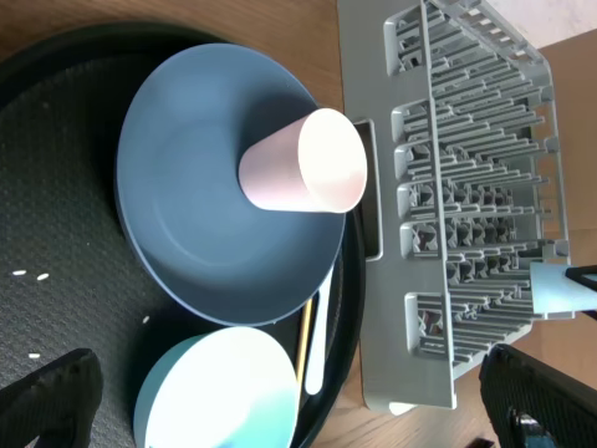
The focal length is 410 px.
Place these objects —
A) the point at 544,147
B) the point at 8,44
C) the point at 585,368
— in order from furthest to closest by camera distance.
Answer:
the point at 585,368 > the point at 544,147 > the point at 8,44

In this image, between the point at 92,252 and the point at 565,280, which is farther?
the point at 565,280

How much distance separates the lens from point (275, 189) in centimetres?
30.3

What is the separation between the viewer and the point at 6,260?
222mm

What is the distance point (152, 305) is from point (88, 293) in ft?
0.144

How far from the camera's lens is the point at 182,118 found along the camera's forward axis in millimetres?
299

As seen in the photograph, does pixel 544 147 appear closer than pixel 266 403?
No

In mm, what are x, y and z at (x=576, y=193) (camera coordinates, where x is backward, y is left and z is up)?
(-855, -587, 64)

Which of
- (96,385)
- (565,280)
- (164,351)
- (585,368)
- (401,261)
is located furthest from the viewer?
(585,368)

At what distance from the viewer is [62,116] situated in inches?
9.77

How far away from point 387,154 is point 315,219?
0.388 ft

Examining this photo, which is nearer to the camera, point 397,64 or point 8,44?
point 8,44

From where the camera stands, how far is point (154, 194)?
0.286 meters

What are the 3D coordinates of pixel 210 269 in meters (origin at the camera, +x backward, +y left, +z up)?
(-0.313, 0.068, -0.035)

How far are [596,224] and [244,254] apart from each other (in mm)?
821

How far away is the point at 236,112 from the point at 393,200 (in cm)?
18.4

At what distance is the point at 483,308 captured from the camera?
654 mm

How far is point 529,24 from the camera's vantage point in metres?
0.801

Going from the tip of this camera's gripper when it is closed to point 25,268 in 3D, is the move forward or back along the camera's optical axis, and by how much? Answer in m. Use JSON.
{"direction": "forward", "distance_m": 0.133}

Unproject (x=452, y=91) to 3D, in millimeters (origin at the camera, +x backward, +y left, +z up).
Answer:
(-529, -200, 173)

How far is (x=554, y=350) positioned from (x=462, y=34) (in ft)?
2.372

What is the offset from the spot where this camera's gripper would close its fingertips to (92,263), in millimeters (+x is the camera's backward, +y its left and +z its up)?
(-159, 129, 9)

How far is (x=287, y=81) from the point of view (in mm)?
323

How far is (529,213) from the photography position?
0.744 m

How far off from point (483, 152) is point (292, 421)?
0.562 meters

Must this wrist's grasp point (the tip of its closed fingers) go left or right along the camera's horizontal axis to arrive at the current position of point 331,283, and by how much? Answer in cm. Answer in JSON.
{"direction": "right", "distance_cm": 3.5}

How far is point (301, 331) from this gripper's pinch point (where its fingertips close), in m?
0.288
